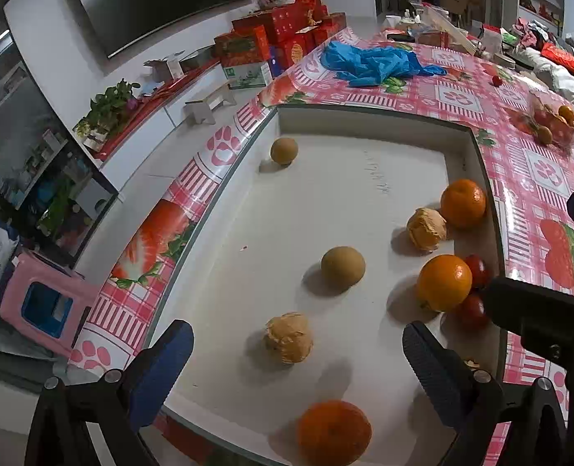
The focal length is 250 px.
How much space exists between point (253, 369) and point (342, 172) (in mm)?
177

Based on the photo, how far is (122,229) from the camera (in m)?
1.094

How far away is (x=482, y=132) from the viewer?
9.11 inches

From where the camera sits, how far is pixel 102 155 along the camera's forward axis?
1038mm

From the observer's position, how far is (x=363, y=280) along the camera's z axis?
0.536ft

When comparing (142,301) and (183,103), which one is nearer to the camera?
(142,301)

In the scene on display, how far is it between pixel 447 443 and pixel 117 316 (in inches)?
10.16

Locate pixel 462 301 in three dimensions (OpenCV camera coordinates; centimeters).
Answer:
(10.4, 3.9, 12.2)

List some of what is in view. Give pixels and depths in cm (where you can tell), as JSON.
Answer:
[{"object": "clear bowl", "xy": [555, 126]}, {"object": "white tray", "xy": [378, 165], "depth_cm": 22.0}]

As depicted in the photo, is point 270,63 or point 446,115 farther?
point 270,63

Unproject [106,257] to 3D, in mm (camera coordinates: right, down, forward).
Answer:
(-882, 104, 1014)

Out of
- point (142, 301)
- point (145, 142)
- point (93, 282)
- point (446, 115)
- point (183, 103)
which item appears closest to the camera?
point (142, 301)

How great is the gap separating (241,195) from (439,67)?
17.57 inches

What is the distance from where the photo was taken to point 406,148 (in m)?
0.227

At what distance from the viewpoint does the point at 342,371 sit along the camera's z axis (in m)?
0.133

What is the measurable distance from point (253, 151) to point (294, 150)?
3.8 centimetres

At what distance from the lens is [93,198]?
1.062 m

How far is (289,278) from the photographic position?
0.576ft
